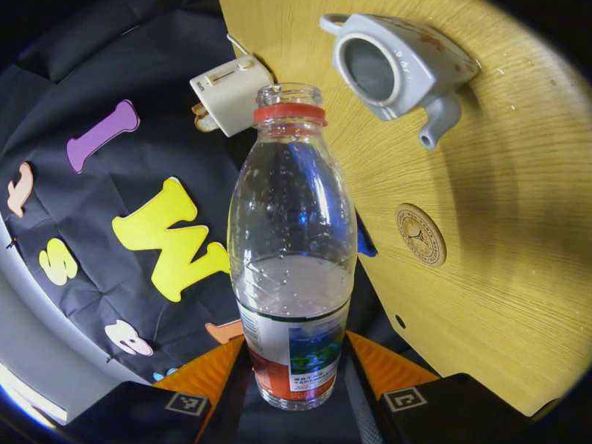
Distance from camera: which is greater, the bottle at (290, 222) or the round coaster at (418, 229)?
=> round coaster
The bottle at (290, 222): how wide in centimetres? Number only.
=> 5.6
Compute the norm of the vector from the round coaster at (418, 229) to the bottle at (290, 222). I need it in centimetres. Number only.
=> 26.8
